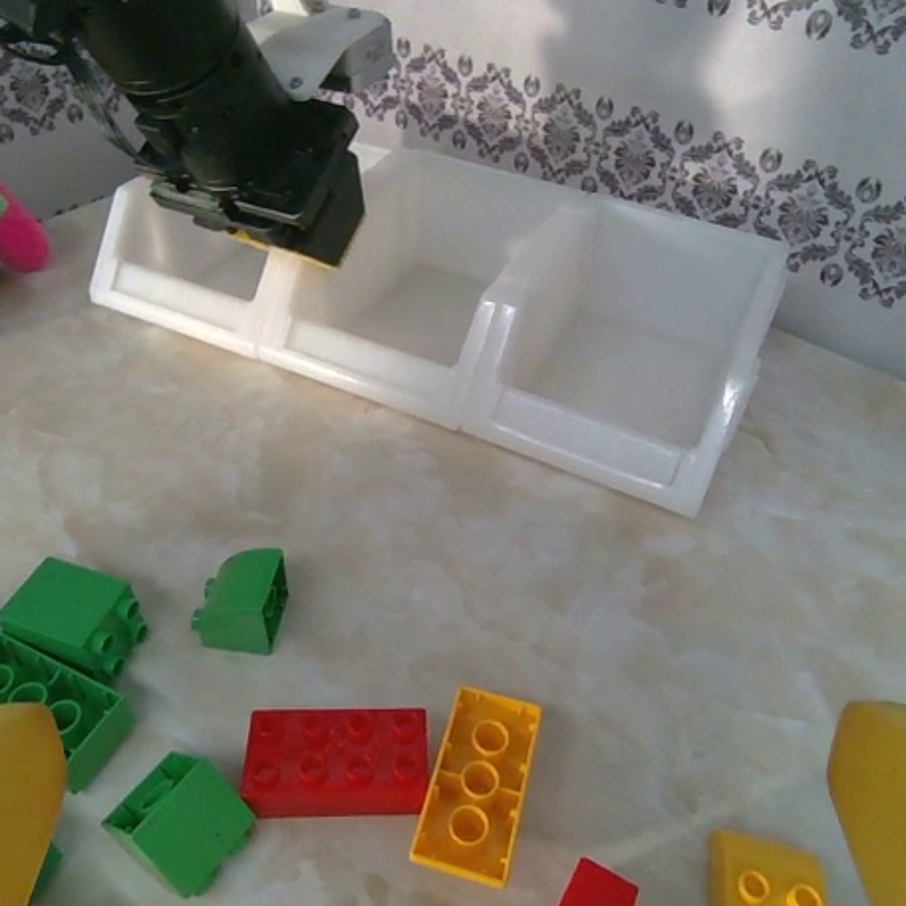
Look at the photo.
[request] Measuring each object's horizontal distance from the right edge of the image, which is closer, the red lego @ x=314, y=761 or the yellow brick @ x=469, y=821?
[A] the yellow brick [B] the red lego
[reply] [A] the yellow brick
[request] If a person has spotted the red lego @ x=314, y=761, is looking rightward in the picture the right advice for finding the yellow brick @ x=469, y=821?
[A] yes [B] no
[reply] [A] yes
